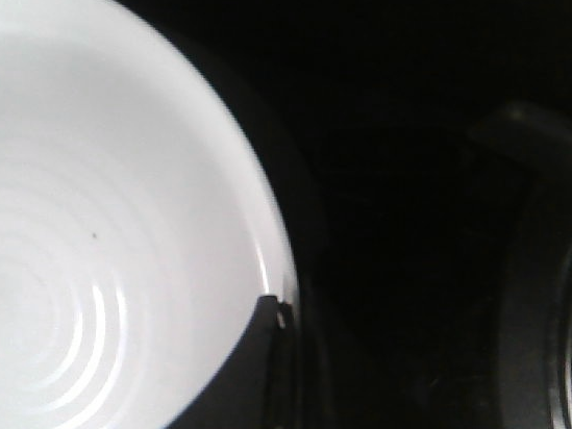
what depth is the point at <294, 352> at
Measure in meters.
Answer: 0.088 meters
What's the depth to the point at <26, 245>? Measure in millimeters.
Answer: 132 millimeters
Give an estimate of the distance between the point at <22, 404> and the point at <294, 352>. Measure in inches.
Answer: 3.4 inches
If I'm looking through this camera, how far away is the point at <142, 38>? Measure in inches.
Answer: 4.5 inches
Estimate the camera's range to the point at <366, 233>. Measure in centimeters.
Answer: 12.6 centimeters
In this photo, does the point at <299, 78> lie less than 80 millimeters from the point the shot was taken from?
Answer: No
